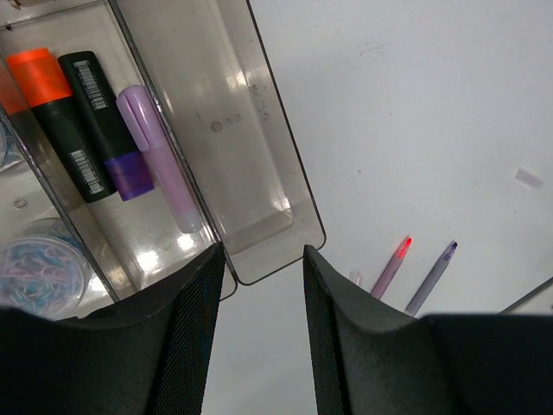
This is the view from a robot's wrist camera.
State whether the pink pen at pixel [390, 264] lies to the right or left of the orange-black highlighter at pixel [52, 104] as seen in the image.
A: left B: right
B
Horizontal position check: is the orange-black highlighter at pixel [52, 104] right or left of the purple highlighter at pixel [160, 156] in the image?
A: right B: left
B
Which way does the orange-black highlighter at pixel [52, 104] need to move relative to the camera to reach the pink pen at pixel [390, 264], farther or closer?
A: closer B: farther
B
